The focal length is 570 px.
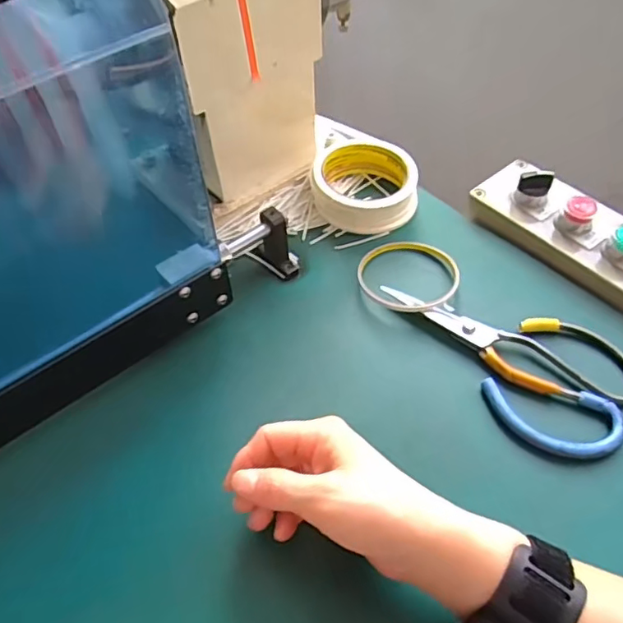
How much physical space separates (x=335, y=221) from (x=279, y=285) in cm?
8.9

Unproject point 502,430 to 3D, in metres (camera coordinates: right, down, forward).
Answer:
(0.132, 0.082, 0.397)

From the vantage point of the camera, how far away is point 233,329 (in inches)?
17.80

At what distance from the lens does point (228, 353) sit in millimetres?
444

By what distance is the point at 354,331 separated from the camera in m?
0.456

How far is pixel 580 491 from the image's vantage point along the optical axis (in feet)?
1.210

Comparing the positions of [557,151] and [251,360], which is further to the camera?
[557,151]

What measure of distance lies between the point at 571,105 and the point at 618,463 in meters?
0.885

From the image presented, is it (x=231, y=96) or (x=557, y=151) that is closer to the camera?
(x=231, y=96)

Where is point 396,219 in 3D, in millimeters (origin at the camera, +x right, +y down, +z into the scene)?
(76, -82, 511)

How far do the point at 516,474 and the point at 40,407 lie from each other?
33.6 cm

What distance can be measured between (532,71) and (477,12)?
18.1 centimetres

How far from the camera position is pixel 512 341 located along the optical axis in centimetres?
43.0

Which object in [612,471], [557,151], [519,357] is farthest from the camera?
[557,151]

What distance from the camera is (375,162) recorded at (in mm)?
551

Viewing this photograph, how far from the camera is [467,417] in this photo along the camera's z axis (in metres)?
0.413

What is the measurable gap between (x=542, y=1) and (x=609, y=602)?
3.485 feet

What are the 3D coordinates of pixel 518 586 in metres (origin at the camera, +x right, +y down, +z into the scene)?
(0.096, 0.127, 0.266)

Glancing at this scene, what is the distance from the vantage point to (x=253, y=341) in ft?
1.479

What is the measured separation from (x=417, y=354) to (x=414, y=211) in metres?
0.152

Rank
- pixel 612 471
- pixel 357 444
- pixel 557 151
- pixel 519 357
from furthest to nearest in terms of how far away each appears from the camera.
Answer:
pixel 557 151 → pixel 519 357 → pixel 612 471 → pixel 357 444

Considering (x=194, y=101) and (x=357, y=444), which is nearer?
(x=357, y=444)

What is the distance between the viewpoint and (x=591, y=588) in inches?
11.32
